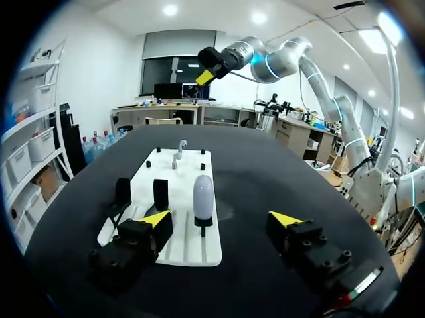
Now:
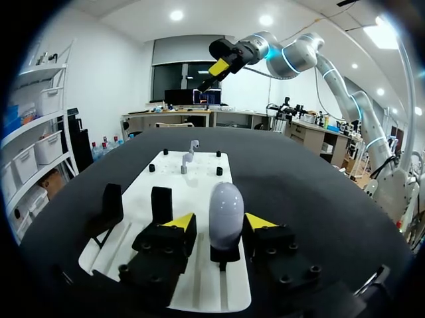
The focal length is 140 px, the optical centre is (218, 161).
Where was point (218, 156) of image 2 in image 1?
[202, 153]
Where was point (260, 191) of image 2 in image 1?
[235, 183]
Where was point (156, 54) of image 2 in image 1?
[147, 48]
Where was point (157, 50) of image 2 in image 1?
[148, 44]
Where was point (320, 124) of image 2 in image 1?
[307, 121]
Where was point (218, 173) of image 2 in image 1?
[201, 168]
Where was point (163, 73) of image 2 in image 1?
[153, 67]
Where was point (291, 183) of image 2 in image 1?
[262, 177]
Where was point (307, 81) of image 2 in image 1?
[295, 80]
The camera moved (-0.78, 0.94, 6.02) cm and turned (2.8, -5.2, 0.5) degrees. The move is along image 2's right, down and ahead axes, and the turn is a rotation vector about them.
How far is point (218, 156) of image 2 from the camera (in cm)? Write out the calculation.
Match in image 1: (202, 153)
Lens distortion: small
Without the rotation = (202, 153) rotated by (-2.8, 5.2, -0.5) degrees = (215, 160)
Disparity in y = 160 - 156 = 4 px, too small to triangulate
Depth by eye ≈ 30.8 cm
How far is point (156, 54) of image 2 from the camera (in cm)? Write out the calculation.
Match in image 1: (147, 48)
Lens distortion: too large to triangulate
Depth by eye ≈ 220.7 cm
